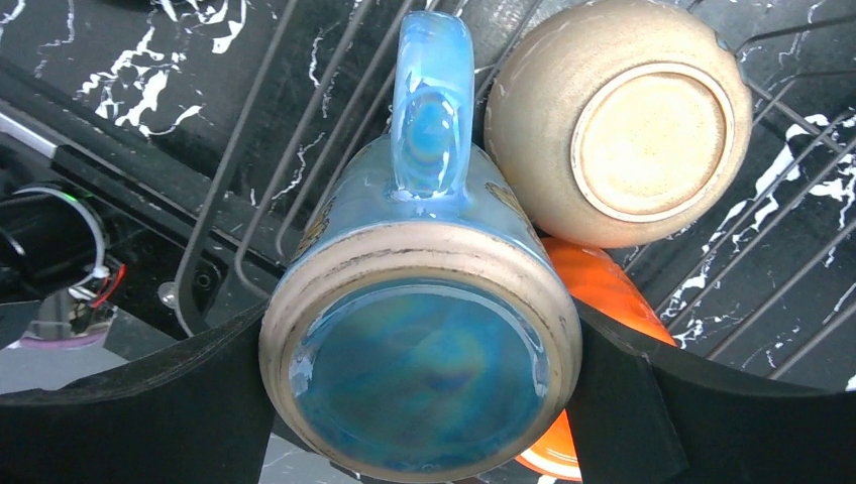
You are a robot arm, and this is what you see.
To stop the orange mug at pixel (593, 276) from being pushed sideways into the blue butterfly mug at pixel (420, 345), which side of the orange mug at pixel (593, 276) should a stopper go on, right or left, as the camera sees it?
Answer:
left
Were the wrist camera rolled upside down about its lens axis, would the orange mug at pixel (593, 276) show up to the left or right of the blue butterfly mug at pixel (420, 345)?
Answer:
left
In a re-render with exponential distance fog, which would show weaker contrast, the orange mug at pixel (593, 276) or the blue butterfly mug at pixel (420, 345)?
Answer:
the orange mug
